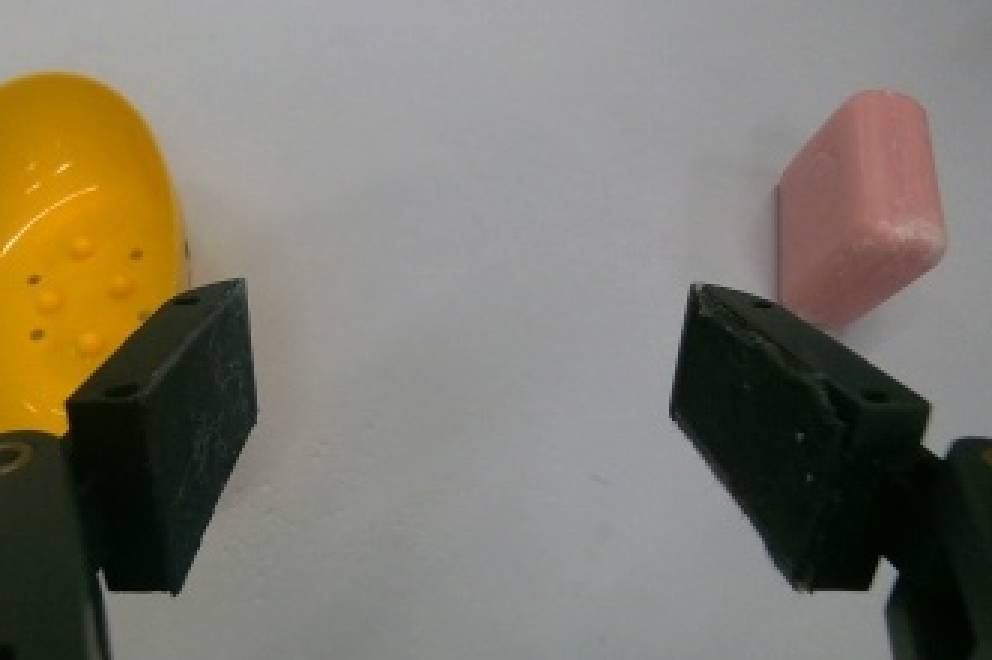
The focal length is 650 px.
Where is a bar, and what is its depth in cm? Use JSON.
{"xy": [862, 207], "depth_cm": 21.3}
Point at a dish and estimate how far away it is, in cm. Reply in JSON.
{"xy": [28, 252], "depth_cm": 20.3}
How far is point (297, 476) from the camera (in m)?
0.20
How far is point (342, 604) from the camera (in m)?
0.19
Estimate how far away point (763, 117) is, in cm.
30.0
